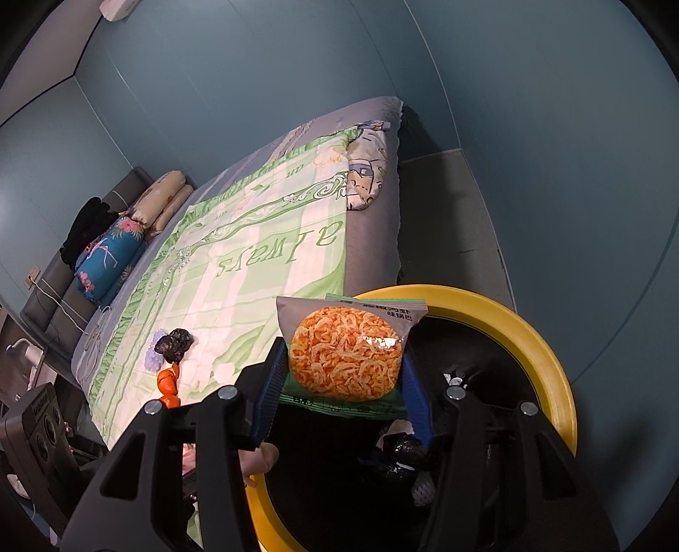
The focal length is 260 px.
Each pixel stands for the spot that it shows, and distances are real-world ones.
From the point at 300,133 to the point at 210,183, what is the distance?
0.909 meters

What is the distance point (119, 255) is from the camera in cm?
125.8

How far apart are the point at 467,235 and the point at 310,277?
0.774 m

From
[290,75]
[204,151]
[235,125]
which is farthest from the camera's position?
[204,151]

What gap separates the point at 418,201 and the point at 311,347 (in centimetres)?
124.2

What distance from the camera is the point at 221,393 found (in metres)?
0.076

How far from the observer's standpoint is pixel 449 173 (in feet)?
4.145

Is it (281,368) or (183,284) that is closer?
(281,368)

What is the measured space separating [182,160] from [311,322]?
2402 millimetres

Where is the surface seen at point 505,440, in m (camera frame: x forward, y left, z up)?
(0.063, -0.056, -0.057)

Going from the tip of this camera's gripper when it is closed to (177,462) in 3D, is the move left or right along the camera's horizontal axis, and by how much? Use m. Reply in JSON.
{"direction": "left", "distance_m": 0.054}

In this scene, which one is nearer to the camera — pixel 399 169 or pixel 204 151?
pixel 399 169

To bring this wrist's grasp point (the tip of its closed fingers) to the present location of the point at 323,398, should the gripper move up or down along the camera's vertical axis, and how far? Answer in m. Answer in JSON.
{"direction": "down", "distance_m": 0.020}

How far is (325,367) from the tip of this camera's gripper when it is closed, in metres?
0.024

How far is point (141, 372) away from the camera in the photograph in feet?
1.633

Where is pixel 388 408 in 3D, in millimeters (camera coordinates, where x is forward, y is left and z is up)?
(109, -22, -62)

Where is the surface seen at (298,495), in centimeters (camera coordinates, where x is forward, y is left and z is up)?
(19.5, 4.4, -22.6)

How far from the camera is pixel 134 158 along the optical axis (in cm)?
180.1

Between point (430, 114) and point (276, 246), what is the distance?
1335 millimetres

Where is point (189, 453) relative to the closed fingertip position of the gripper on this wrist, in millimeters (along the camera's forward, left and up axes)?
(7, 115, -97)

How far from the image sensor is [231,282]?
1.720ft

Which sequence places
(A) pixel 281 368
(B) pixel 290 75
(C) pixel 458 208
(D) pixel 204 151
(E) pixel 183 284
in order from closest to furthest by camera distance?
1. (A) pixel 281 368
2. (E) pixel 183 284
3. (C) pixel 458 208
4. (B) pixel 290 75
5. (D) pixel 204 151

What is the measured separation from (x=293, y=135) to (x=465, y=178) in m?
0.984

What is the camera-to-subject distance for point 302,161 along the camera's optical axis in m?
0.752

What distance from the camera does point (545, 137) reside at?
246 mm

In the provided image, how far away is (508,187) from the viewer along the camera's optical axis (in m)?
0.547

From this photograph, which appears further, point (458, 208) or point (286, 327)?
point (458, 208)
